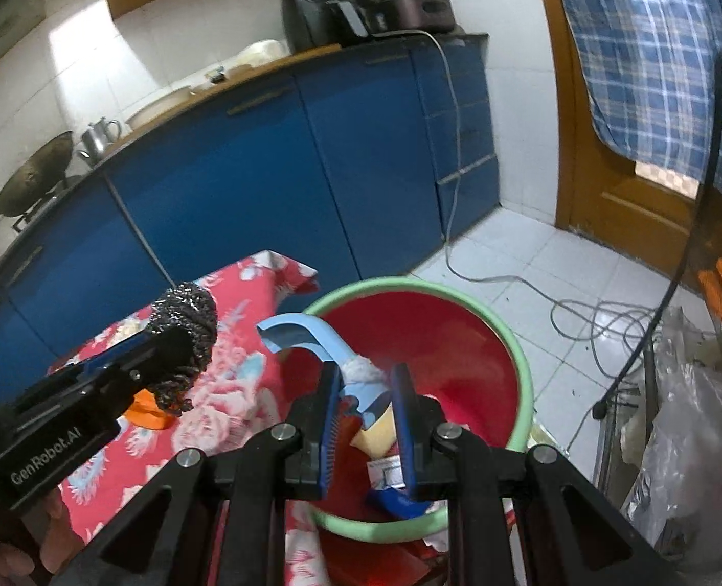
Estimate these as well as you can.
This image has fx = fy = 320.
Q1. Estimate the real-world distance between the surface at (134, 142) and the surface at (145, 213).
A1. I get 15.7 cm.

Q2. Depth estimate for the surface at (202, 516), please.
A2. Approximately 5.1 cm.

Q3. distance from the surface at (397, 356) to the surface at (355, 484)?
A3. Close to 18.5 cm.

